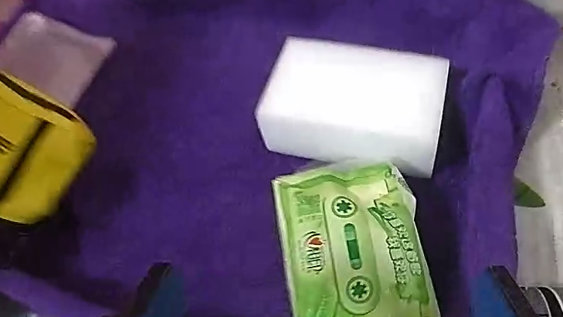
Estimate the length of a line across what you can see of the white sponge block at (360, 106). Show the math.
Real size ≈ 8.0 cm
Edge pixels: (263, 91), (441, 119)
Size in pixels = sqrt((441 - 263)^2 + (119 - 91)^2) = 180 px
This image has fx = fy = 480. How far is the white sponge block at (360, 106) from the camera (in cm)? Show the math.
Depth = focal length * real size / size in pixels = 480 * 8.0 / 180 = 21.3 cm
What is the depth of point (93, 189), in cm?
23.2
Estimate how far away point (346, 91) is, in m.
0.209
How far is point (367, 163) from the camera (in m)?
0.197
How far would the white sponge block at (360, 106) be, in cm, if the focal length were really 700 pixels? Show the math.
Depth = focal length * real size / size in pixels = 700 * 8.0 / 180 = 31.1 cm
